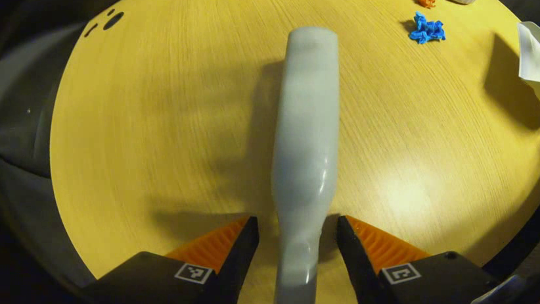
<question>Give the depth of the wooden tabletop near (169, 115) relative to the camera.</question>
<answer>approximately 0.163 metres</answer>
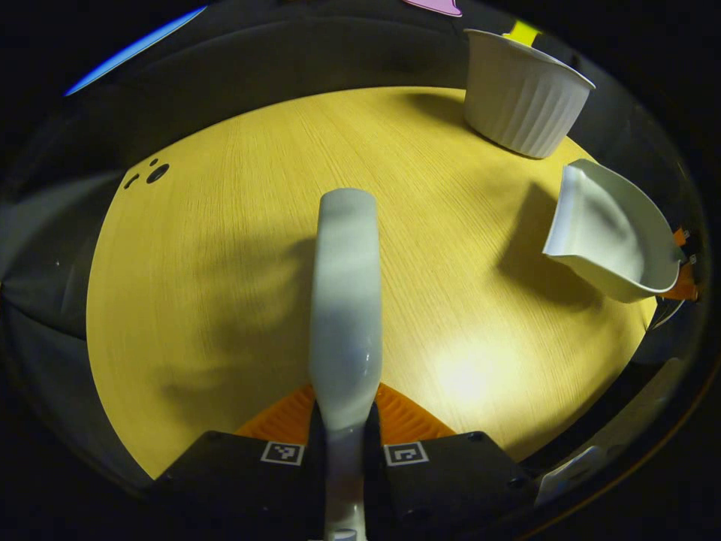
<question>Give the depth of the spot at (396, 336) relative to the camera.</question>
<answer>approximately 0.164 metres</answer>
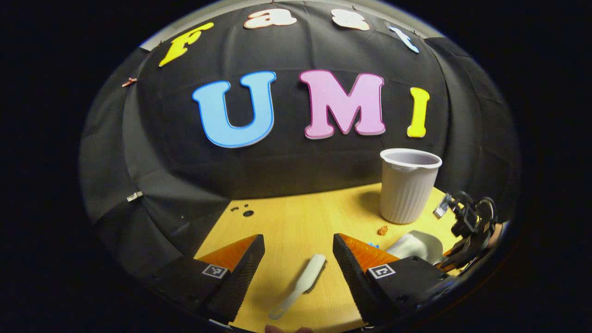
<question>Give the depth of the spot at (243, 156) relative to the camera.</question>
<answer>approximately 0.492 metres</answer>
